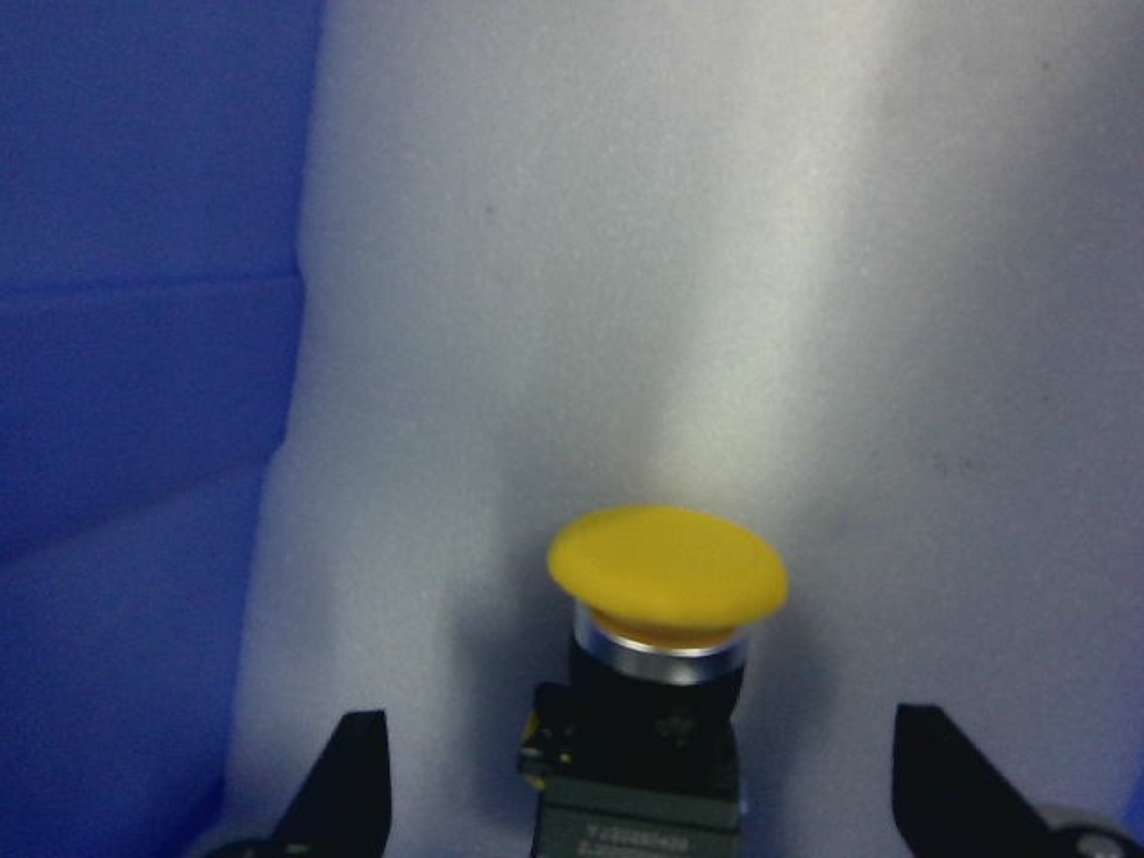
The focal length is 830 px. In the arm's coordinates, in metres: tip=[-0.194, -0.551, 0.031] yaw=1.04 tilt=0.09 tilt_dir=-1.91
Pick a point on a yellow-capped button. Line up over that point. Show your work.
Yellow-capped button: at (667, 590)
Spot straight below the gripper: (636, 728)
Offset right in the picture ≈ 0.006 m
Offset up in the picture ≈ 0.037 m
Picture right, in the arm's axes = (cos(yaw), sin(yaw)) = (cos(1.04), sin(1.04)) = (0.506, 0.862)
Picture up, in the arm's axes = (-sin(yaw), cos(yaw)) = (-0.862, 0.506)
Move = offset right × picture right + offset up × picture up = 0.006 × (0.506, 0.862) + 0.037 × (-0.862, 0.506) = (-0.029, 0.024) m
New position = tip + move = (-0.194, -0.551) + (-0.029, 0.024) = (-0.223, -0.527) m
Length of the move = √((-0.029)² + 0.024²) = 0.038 m
Lined up to begin with (within 0.02 m)? 0.038 ≥ 0.02, so no
